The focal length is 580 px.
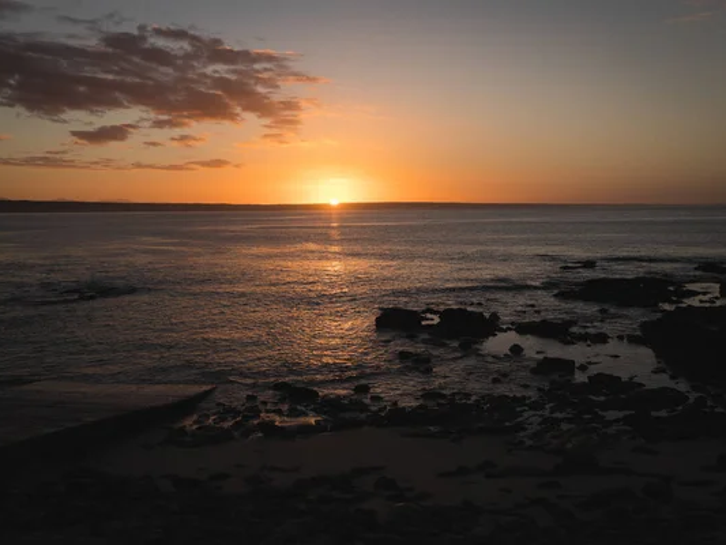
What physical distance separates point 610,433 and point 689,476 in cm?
246

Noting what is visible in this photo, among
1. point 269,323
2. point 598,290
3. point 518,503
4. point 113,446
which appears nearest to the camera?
point 518,503

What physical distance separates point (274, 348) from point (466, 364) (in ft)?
27.0

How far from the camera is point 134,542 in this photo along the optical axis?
8.91 m

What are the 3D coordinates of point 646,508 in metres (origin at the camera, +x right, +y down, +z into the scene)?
(4.88, 4.07, 10.13)

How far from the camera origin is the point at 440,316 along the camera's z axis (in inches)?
1133

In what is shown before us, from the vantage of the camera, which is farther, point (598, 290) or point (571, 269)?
point (571, 269)

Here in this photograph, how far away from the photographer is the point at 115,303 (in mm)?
35327

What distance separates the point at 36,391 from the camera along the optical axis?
16255 mm

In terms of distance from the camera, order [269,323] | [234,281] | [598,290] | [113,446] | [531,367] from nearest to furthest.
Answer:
[113,446] < [531,367] < [269,323] < [598,290] < [234,281]

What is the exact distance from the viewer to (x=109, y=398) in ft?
51.7

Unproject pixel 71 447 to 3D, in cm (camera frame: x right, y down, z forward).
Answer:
(-653, 392, 1291)

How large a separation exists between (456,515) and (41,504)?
7.29 meters

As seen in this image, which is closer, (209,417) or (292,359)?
(209,417)

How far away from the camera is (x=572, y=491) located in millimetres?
10987

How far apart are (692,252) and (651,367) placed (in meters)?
56.9

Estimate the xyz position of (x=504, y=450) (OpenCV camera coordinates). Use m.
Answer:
(3.17, 3.99, 13.11)

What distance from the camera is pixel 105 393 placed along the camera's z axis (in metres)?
16.4

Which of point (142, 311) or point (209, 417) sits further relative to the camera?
point (142, 311)

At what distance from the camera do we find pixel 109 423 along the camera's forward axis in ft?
45.8

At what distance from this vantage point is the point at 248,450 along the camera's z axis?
1325cm

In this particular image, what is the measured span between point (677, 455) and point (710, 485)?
147 centimetres

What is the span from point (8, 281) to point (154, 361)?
2982 cm
